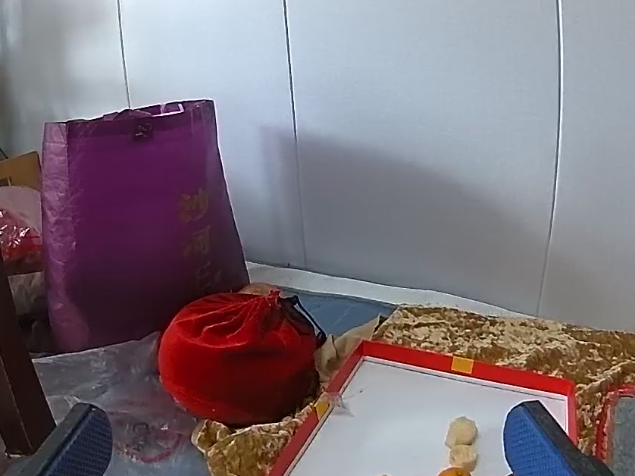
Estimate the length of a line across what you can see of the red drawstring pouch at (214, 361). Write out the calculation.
Real size ≈ 17.3 cm
Edges: (157, 367), (316, 352)
Size in the image = √((316 - 157)² + (367 - 352)²) = 160 px
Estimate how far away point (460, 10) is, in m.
0.511
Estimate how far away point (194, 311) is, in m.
0.521
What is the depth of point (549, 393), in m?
0.469
